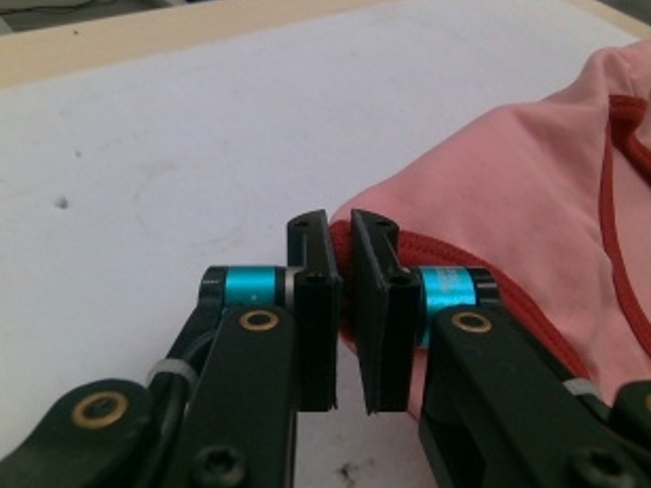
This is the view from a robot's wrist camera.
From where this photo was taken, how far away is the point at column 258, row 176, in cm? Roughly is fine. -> The camera is 23 cm from the point at column 258, row 176.
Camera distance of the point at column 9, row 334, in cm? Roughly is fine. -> 15 cm from the camera.
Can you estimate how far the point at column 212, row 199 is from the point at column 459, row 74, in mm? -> The distance is about 218 mm.
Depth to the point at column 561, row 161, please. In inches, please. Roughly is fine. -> It's roughly 9 in from the lens.
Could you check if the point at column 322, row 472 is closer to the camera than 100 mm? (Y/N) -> N
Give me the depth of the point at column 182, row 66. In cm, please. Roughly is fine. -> Close to 27 cm.
